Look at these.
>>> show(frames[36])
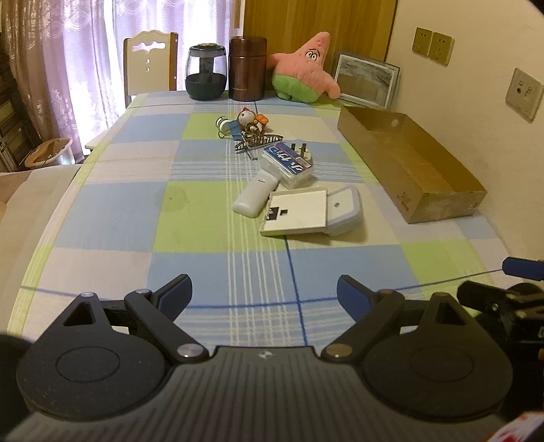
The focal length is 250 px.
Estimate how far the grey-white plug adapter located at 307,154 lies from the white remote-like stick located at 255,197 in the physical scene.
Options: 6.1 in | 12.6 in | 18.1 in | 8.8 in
6.1 in
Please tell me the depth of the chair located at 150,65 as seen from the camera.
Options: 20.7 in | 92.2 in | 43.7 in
43.7 in
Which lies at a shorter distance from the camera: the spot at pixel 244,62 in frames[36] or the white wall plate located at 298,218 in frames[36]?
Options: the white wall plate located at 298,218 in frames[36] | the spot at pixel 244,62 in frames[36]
the white wall plate located at 298,218 in frames[36]
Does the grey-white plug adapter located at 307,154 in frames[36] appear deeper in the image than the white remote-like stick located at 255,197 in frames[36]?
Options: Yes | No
Yes
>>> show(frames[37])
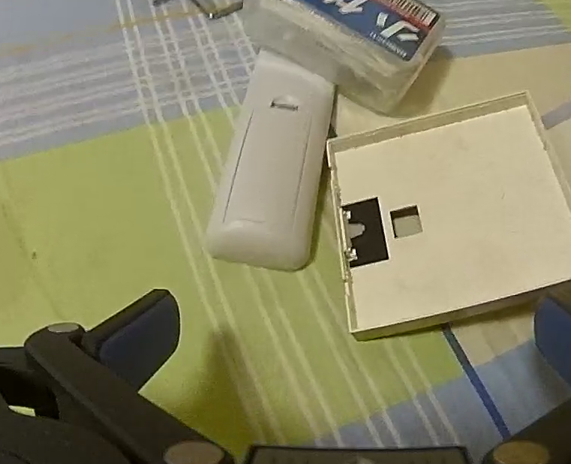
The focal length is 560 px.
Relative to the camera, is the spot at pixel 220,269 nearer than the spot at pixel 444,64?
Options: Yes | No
Yes
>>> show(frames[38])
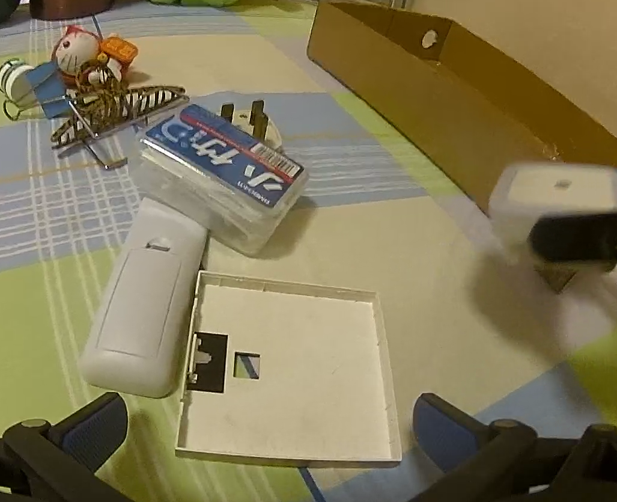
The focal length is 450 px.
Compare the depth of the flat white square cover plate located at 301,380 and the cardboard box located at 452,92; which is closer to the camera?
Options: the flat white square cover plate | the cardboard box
the flat white square cover plate
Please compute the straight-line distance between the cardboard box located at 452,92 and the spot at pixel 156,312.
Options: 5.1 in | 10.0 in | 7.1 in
10.0 in
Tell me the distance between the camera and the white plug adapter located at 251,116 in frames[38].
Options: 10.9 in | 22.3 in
10.9 in
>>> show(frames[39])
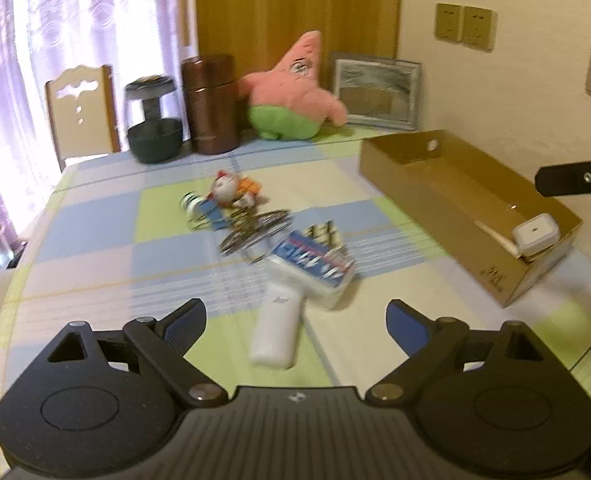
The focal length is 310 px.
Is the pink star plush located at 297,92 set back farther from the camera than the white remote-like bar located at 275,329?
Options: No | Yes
Yes
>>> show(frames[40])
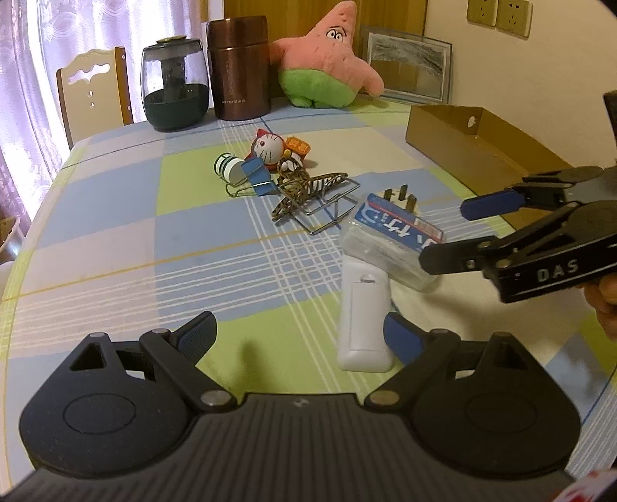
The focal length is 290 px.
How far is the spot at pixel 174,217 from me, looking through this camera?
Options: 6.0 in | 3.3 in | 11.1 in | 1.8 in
11.1 in
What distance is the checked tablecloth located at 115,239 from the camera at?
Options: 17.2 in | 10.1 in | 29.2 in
10.1 in
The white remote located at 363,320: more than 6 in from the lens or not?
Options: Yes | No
Yes
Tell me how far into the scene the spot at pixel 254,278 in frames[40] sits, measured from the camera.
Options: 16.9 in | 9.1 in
9.1 in
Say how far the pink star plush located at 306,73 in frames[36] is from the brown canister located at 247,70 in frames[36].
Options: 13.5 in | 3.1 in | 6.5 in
6.5 in
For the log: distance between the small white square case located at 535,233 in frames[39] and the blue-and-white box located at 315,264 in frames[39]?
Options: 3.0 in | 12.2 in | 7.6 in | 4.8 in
12.2 in
